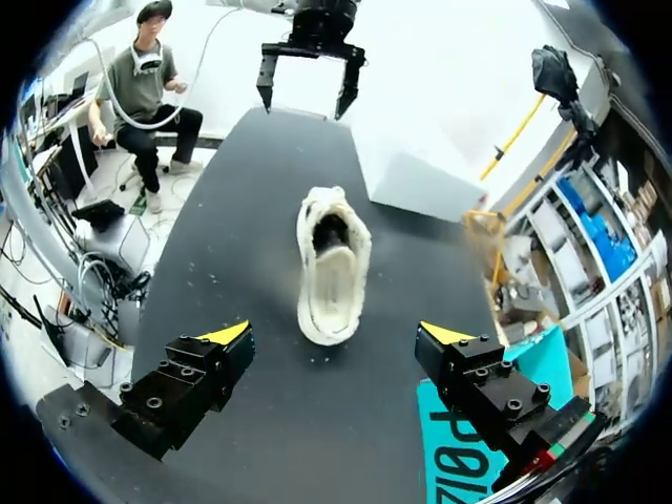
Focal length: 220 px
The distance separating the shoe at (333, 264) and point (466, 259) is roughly 39.0 centimetres.
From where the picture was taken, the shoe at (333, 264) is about 29.8 centimetres away.
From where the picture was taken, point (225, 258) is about 30.9 centimetres away.
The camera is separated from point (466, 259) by 49.8 centimetres.
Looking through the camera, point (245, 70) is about 105.0 centimetres away.
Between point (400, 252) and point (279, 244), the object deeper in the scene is point (400, 252).
